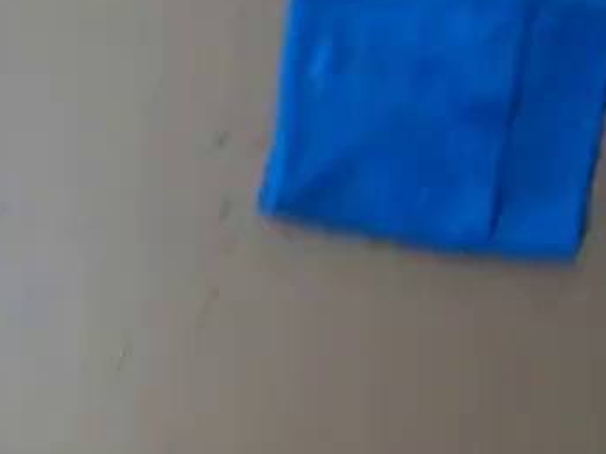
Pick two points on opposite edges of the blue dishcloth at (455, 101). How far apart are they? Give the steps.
True size ≈ 17.0 cm
Endpoints: (283, 66), (599, 132)
Size in the image = √((599 − 283)² + (132 − 66)²) = 323 px
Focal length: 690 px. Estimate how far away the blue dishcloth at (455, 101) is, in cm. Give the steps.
Depth = focal length × true size / size in the image = 690 × 17.0 / 323 = 36.3 cm
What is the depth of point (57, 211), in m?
0.35
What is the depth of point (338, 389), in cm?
38.0
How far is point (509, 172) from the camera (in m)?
0.35
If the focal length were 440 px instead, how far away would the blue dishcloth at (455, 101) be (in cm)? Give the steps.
Depth = focal length × true size / size in the image = 440 × 17.0 / 323 = 23.2 cm
